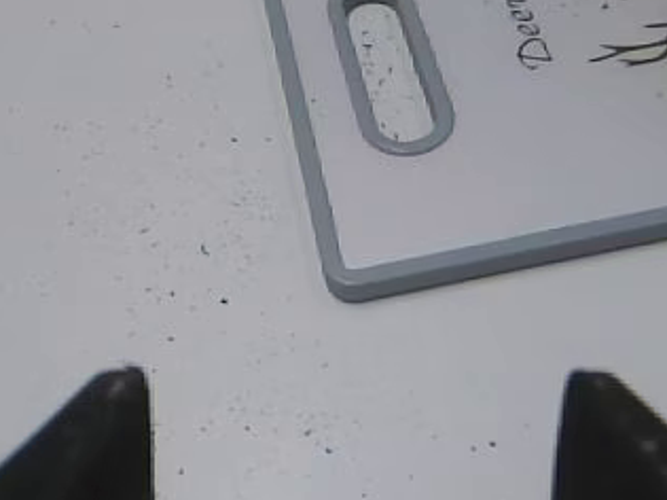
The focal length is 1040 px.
### If I'm looking through this camera, how far away is the surface at (x=623, y=102), in meters? Format: JSON
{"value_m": 0.421}

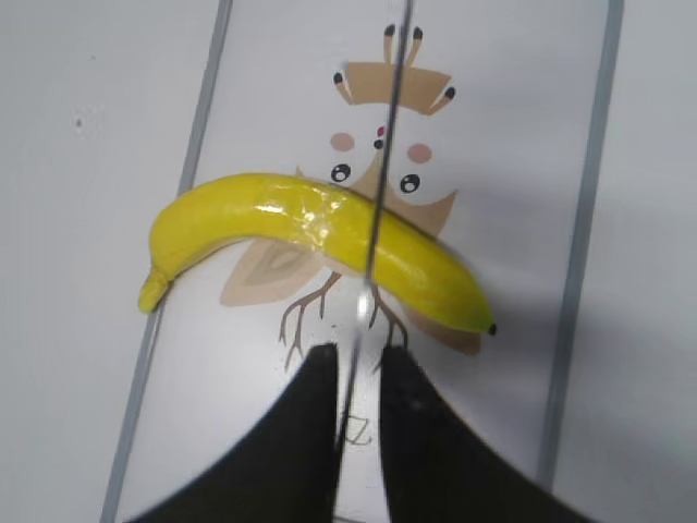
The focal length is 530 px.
### If I'm looking through this camera, how far away is the banana at (x=273, y=213), in meters? Format: JSON
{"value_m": 0.256}

